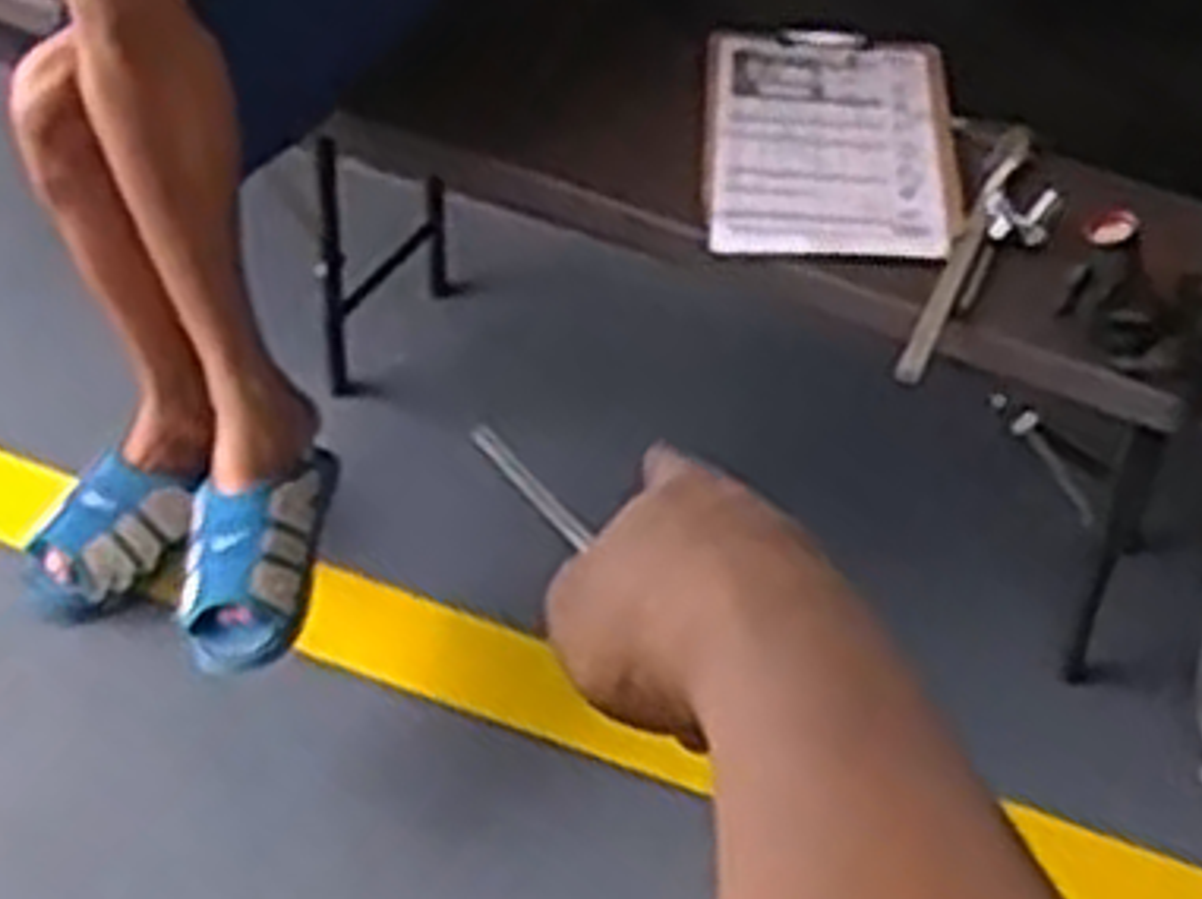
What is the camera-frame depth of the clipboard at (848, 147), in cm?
185.1
